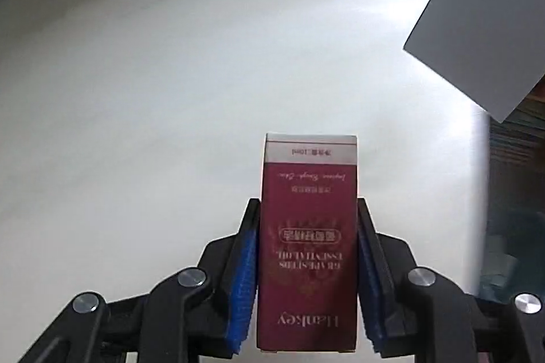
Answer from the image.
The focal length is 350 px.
Width of the red box seen at 306,251 please. Use centimetres. Roughly is fine. Format: JSON
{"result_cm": 3}

